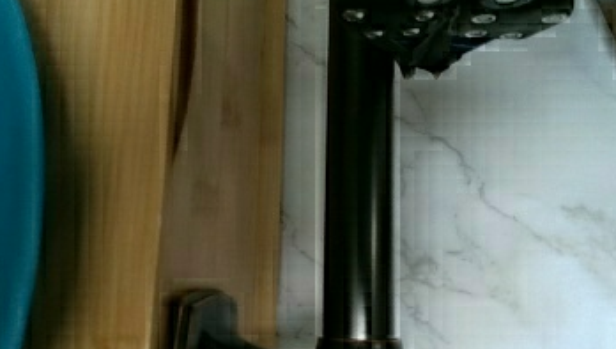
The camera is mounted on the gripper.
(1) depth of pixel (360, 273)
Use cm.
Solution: 14.4 cm.
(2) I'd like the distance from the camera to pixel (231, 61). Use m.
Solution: 0.167 m.
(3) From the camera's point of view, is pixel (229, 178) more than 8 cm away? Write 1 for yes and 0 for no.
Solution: 1
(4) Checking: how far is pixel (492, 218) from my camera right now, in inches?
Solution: 8.4 in.
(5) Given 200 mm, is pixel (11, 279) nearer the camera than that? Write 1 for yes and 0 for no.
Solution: 1
